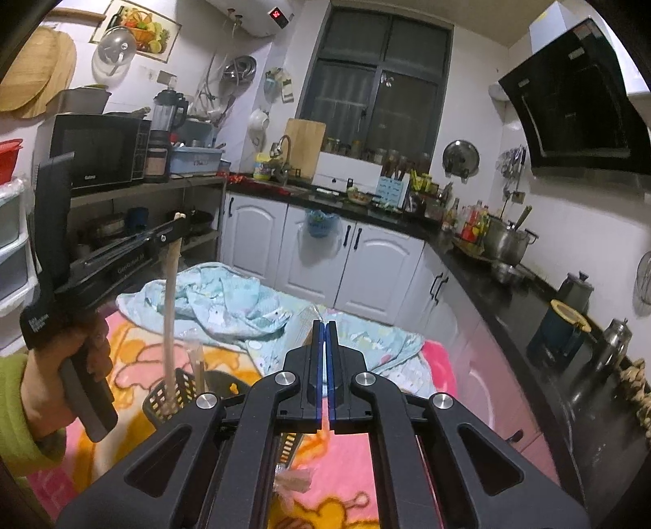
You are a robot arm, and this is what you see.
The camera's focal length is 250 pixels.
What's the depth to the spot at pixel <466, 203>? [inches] 65.3 in
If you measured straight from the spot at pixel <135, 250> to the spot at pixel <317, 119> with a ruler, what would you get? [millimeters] 2131 mm
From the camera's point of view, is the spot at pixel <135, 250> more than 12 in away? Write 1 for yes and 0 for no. 0
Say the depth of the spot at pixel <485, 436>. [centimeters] 4.6 cm
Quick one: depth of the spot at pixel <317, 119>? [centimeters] 185.7 cm
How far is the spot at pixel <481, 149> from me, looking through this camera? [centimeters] 149.7 cm
